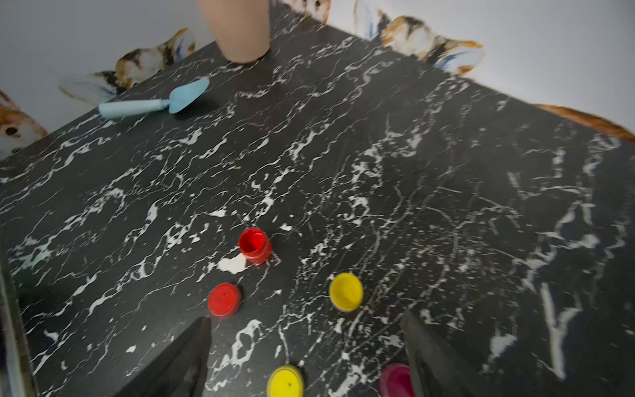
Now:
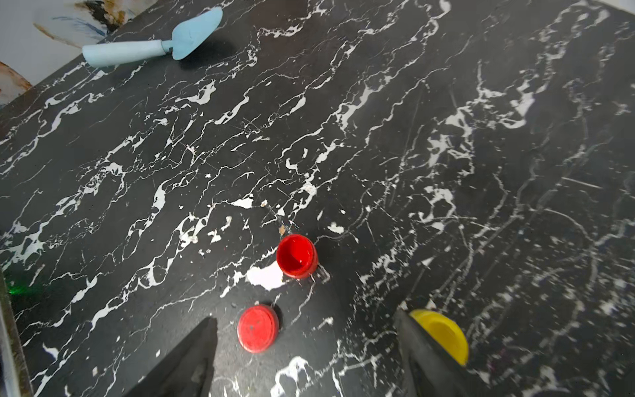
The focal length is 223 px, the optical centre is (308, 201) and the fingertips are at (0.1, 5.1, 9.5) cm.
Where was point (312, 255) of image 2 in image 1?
[264, 241]
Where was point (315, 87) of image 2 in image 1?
[275, 131]
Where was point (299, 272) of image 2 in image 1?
[254, 252]
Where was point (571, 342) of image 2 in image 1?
[440, 292]
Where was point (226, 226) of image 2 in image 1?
[204, 230]
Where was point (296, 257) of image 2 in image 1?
[253, 244]
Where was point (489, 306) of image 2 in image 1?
[389, 272]
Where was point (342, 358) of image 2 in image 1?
[286, 317]
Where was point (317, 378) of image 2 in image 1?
[267, 333]
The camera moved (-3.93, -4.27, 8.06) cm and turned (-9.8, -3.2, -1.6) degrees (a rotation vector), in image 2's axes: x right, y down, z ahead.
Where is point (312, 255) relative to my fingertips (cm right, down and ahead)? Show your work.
Same point in image 1: (264, 241)
Lens distortion: small
With the camera's turn undone = (264, 241) rotated by (9.8, 3.2, 1.6) degrees = (277, 201)
Disparity in y = 201 − 255 = -54 px
Pixels from centre = 201 − 201 = 0 px
Depth = (focal length × move down − pixels from centre × move ahead) ÷ disparity = (223 × (-4.27) − 0 × 8.06) ÷ (-54) = (-952.21 − 0) ÷ (-54) = -952.21 ÷ (-54) = 17.6 cm
Right of the camera ≈ 0.3 cm
Down from the camera ≈ 4.0 cm
Offset = (right, down, depth) − fingertips = (0.3, 4.0, 17.6) − (0.1, 5.1, 9.5) = (0.2, -1.1, 8.1) cm
Between the fingers? no
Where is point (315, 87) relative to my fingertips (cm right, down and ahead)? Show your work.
Same point in image 1: (275, 131)
Lens distortion: small
With the camera's turn undone = (275, 131) rotated by (9.8, 3.2, 1.6) degrees = (288, 86)
Disparity in x = 288 − 315 = -27 px
Pixels from centre = 288 − 308 = -20 px
Depth = (focal length × move right − pixels from centre × move ahead) ÷ disparity = (223 × (-3.93) − (-20) × 8.06) ÷ (-27) = (-876.39 − (-161.2)) ÷ (-27) = -715.19 ÷ (-27) = 26.5 cm
Right of the camera ≈ 0.8 cm
Down from the camera ≈ -12.7 cm
Offset = (right, down, depth) − fingertips = (0.8, -12.7, 26.5) − (0.1, 5.1, 9.5) = (0.7, -17.8, 17.0) cm
Between the fingers? no
